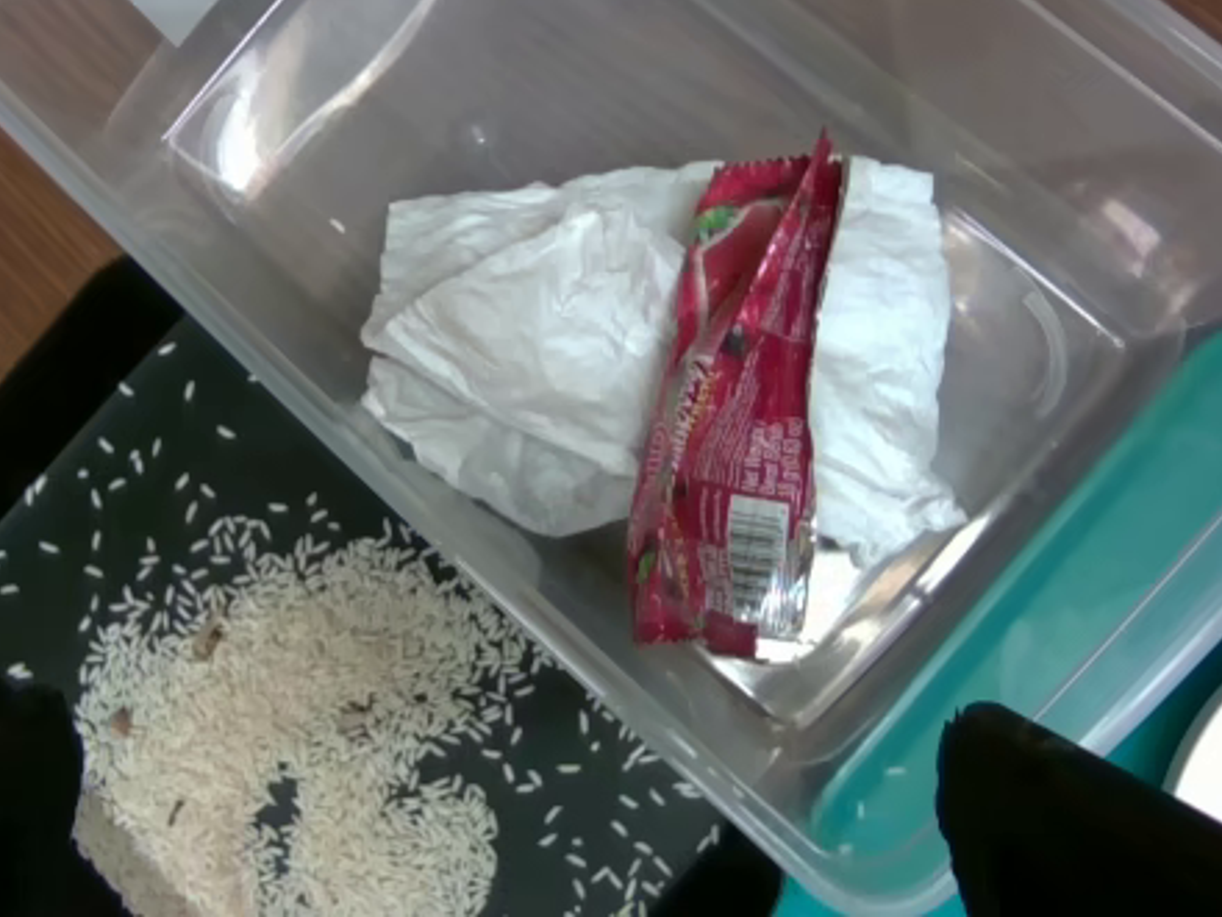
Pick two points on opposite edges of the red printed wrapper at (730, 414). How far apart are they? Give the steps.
Real span ≈ 12.9 cm
Edge pixels: (710, 644), (753, 163)
Span in pixels = √((753 - 710)² + (644 - 163)²) = 483 px
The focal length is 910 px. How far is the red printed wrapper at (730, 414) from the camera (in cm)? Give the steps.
Distance from the camera = focal length × real span / span in pixels = 910 × 12.9 / 483 = 24.3 cm
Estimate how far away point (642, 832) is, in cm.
28.3
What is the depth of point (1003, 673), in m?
0.27
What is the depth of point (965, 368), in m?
0.28
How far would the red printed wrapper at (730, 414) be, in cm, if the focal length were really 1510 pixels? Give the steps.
Distance from the camera = focal length × real span / span in pixels = 1510 × 12.9 / 483 = 40.3 cm
